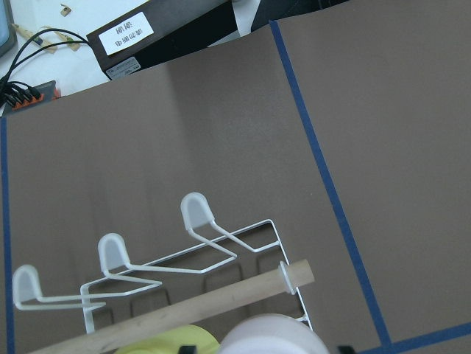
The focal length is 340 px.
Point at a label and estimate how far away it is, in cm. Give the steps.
Pixel: (124, 35)
Edges: (103, 46), (148, 22)
Span in pixels = sqrt((148 - 103)^2 + (46 - 22)^2) = 51 px
Real span ≈ 8.0 cm
Depth = focal length * real span / span in pixels = 340 * 8.0 / 51 = 53.3 cm
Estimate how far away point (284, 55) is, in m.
0.434
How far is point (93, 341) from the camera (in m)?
0.203
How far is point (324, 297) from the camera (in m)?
0.349
